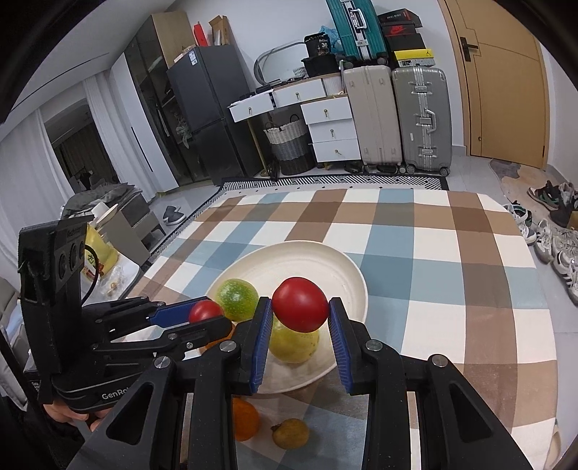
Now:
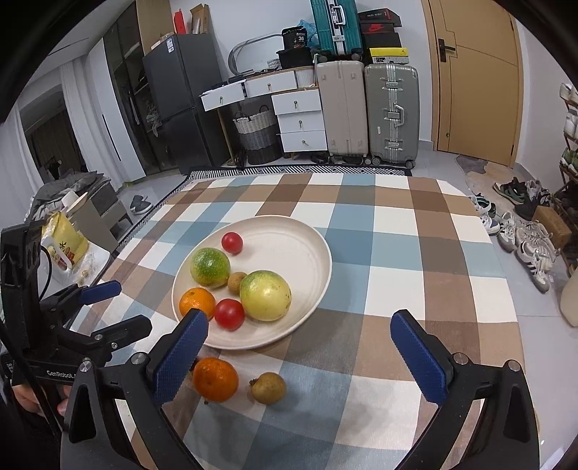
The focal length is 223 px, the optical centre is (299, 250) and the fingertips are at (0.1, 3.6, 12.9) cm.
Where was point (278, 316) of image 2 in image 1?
[307, 358]
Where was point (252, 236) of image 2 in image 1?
[282, 263]
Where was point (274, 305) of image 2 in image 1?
[302, 347]
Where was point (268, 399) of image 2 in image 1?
[289, 446]
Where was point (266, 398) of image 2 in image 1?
[287, 445]
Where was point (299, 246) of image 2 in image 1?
[332, 275]
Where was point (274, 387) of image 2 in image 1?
[297, 435]
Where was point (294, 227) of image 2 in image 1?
[326, 254]
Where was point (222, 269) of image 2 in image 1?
[248, 304]
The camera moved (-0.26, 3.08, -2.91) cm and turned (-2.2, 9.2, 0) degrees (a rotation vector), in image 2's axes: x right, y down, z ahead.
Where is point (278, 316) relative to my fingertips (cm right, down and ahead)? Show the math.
Same point in image 1: (307, 358)
Lens distortion: too large to triangulate
Depth by eye: about 24.2 cm
Right of the camera: about -2.4 cm
Down from the camera: about 7.4 cm
Offset = (right, down, depth) - fingertips = (-2.4, 7.4, 24.2) - (0.1, 3.6, 12.9) = (-2.5, 3.8, 11.3) cm
Would closing now pinch that exact spot? no
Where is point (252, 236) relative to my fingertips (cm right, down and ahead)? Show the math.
Same point in image 1: (282, 263)
Lens distortion: small
With the camera's turn undone = (282, 263) rotated by (2.2, -9.2, 0) degrees = (245, 255)
Shift in y = 255 - 236 = 19 px
Pixels from centre = 255 - 250 = 5 px
Depth = (focal length * move down - pixels from centre * move ahead) / shift = (223 * 3.08 - 5 * (-2.91)) / 19 = (686.84 - (-14.55)) / 19 = 701.39 / 19 = 36.9 cm
Right of the camera: about -8.0 cm
Down from the camera: about -2.3 cm
Offset = (right, down, depth) - fingertips = (-8.0, -2.3, 36.9) - (0.1, 3.6, 12.9) = (-8.1, -5.9, 24.0) cm
Would closing now pinch that exact spot? no
